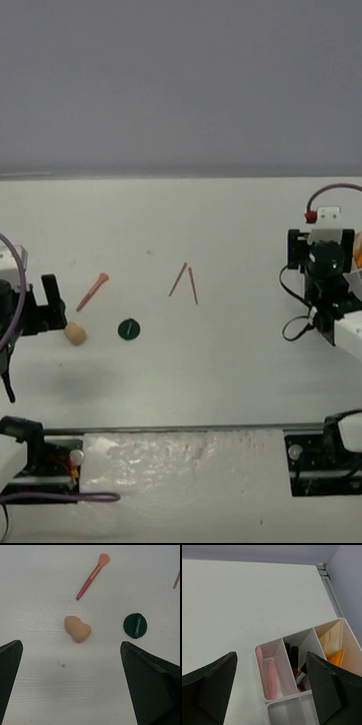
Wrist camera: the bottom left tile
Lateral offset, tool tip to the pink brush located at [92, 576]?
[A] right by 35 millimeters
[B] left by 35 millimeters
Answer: A
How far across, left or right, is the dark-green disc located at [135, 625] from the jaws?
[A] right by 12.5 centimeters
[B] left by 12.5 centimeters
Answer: A
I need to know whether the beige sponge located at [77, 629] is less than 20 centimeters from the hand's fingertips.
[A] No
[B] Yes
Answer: B
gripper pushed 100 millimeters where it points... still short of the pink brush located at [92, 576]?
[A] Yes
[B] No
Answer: A
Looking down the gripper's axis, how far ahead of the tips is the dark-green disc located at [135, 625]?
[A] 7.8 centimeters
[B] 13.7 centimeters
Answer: B
